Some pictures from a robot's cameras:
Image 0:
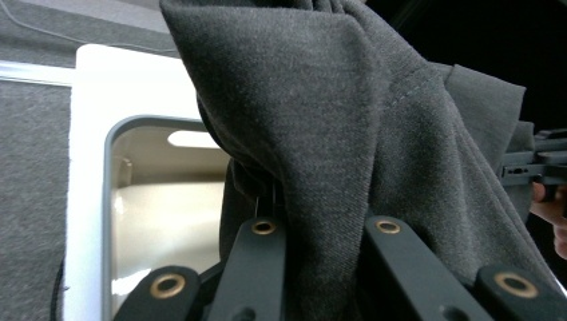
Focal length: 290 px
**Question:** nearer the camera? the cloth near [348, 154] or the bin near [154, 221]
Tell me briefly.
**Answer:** The cloth is closer to the camera.

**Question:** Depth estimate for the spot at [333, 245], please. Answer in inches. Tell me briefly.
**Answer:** That's 3in.

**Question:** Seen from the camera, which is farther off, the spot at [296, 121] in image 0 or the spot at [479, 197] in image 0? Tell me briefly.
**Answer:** That's the spot at [479, 197] in image 0.

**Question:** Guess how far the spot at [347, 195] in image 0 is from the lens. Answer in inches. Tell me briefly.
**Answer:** The spot at [347, 195] in image 0 sits about 3in away.

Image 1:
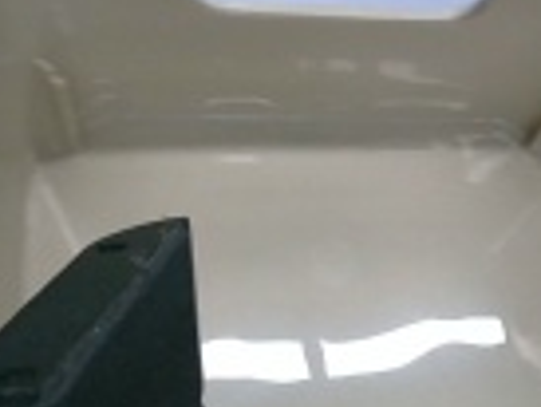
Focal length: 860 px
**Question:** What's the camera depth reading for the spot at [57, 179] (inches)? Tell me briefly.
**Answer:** 11in, roughly.

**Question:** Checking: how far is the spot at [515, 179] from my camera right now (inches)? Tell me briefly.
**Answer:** It's roughly 11in from the lens.

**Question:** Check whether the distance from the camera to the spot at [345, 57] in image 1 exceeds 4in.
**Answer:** Yes.

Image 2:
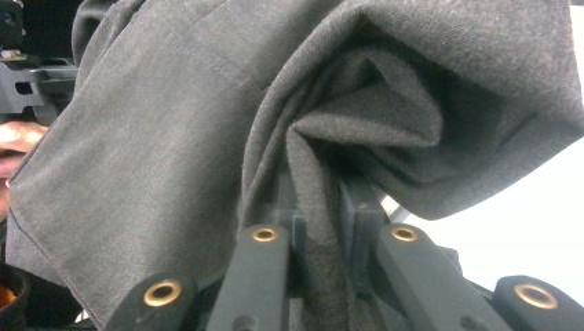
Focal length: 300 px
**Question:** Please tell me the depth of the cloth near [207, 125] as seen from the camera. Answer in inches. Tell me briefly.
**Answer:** Depth: 4in.

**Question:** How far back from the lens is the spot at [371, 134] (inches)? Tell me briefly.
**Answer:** 3in from the camera.

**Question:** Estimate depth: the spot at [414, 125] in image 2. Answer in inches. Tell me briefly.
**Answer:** 3in.

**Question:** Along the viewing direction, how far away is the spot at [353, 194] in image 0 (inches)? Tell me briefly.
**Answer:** Approximately 3in.

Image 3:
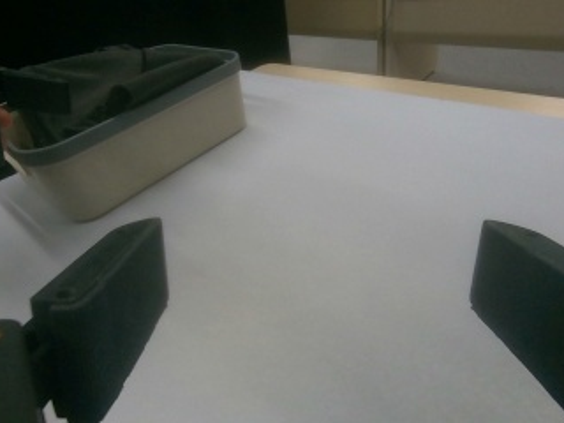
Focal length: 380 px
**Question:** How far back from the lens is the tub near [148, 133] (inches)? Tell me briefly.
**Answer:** I'd say 16in.

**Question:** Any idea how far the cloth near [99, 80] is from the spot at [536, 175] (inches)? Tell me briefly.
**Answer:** Straight line: 18in.

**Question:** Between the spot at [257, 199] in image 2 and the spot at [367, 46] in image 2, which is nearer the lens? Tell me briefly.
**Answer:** The spot at [367, 46] in image 2 is closer to the camera.

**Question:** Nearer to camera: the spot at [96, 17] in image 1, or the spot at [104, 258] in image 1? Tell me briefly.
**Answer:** The spot at [104, 258] in image 1 is nearer.

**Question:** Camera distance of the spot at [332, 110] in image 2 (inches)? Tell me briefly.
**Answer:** Approximately 3in.

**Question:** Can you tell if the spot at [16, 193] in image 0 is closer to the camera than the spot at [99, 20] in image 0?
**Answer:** Yes.

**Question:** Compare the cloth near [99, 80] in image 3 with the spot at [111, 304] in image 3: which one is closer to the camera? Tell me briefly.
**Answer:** That's the spot at [111, 304] in image 3.

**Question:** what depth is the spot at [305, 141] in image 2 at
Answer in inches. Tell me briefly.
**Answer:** About 3in from the camera.

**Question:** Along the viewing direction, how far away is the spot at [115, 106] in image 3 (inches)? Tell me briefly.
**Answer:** I'd say 14in.

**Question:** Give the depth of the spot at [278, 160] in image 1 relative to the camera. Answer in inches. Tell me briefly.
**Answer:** Around 11in.

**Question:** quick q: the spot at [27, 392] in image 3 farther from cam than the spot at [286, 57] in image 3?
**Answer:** No.

